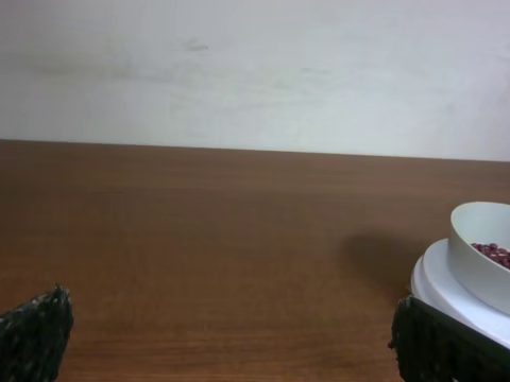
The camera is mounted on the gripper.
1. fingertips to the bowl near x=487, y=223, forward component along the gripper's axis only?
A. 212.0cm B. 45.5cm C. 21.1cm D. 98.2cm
C. 21.1cm
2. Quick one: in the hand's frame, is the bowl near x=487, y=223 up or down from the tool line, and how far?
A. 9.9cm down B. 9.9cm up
A. 9.9cm down
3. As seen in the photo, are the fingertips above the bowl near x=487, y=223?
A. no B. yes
A. no
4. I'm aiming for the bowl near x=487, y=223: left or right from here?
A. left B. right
B. right
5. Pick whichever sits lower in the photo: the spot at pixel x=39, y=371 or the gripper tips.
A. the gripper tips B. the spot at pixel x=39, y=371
B. the spot at pixel x=39, y=371
